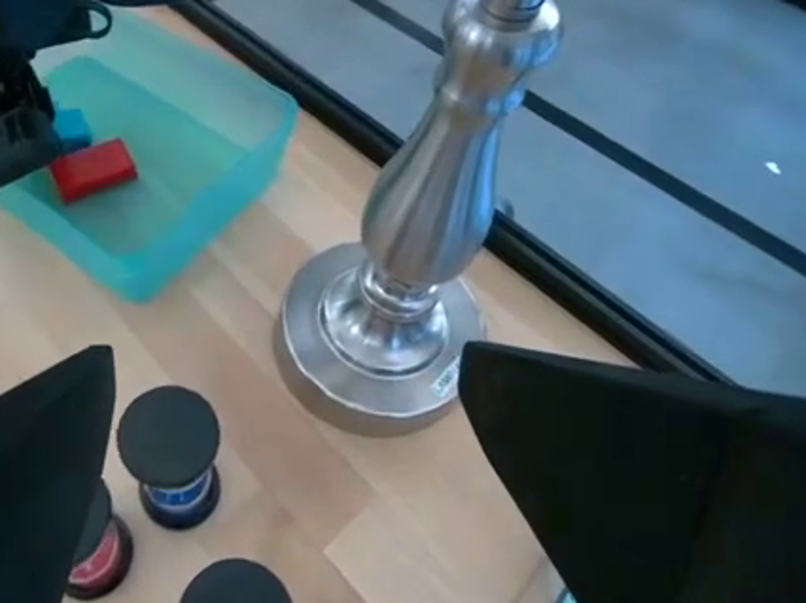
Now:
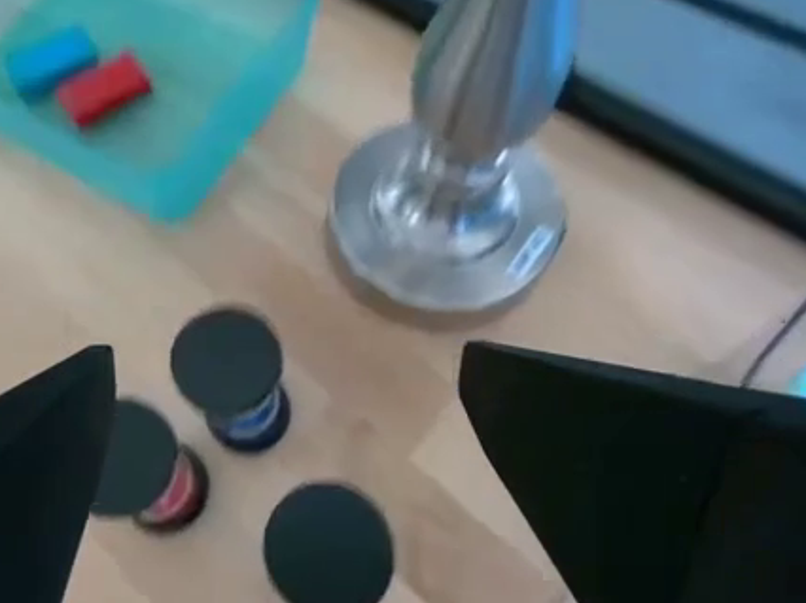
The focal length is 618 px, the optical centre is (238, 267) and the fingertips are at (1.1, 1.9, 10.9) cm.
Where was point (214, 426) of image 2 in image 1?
[147, 498]
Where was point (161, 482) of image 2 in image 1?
[92, 543]
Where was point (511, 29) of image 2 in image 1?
[446, 187]
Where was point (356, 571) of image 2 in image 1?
out of view
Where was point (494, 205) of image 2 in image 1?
[425, 327]
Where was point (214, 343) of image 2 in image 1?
[162, 417]
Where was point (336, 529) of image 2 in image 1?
[247, 601]
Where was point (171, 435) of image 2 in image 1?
[109, 500]
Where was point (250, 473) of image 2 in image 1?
[172, 549]
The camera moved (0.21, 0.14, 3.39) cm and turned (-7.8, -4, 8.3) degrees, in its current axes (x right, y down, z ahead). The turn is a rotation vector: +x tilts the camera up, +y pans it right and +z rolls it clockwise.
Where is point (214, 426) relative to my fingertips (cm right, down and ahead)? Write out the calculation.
Match in image 1: (147, 498)
Lens distortion: small, but there's too little parallax to triangulate reliably
Depth by eye ~ 32.5 cm
Right of the camera = (x - centre x) * depth / focal length = (214 - 238) * 32.5 / 618 = -1.3 cm
Down from the camera = (y - centre y) * depth / focal length = (426 - 267) * 32.5 / 618 = 8.4 cm
From the fingertips = (right, down, depth) - fingertips = (-1.3, 8.4, 32.5) - (1.1, 1.9, 10.9) = (-2.4, 6.5, 21.6) cm
Is that point where the fingertips would close? no
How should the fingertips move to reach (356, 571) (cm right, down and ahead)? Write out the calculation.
Match in image 1: out of view, so can't triangulate
Depth by eye ~ 21.3 cm
Right of the camera = (x - centre x) * depth / focal length = (356 - 238) * 21.3 / 618 = 4.1 cm
Down from the camera = (y - centre y) * depth / focal length = (571 - 267) * 21.3 / 618 = 10.5 cm
From the fingertips = (right, down, depth) - fingertips = (4.1, 10.5, 21.3) - (1.1, 1.9, 10.9) = (3.0, 8.6, 10.4) cm
Is that point where the fingertips would close? no
